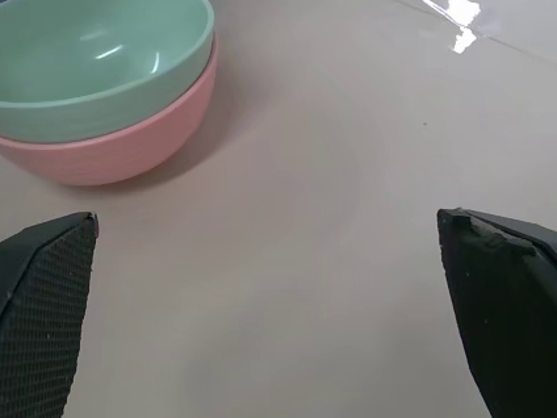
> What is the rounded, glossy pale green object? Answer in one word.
Bowl
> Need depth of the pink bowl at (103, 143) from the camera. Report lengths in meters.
0.206
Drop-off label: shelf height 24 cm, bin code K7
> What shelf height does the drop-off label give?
The label gives a shelf height of 24 cm.
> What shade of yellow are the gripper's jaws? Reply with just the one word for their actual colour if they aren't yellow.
Black
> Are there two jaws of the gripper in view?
Yes, a dark jaw shows on each side of the photo.
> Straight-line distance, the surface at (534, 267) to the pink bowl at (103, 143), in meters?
0.173
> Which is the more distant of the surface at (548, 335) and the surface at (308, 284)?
surface at (308, 284)
